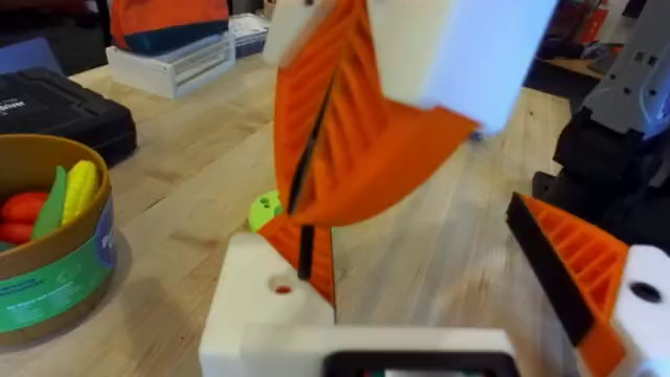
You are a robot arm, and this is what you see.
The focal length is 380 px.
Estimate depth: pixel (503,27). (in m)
Pixel (503,27) sits about 0.096 metres away.
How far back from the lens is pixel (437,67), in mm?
Pixel (437,67) sits about 92 millimetres away.
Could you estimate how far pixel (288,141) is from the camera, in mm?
About 159 millimetres.
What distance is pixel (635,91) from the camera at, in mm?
350 millimetres or so.
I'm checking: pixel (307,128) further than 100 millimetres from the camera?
yep
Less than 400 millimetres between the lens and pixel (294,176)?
yep
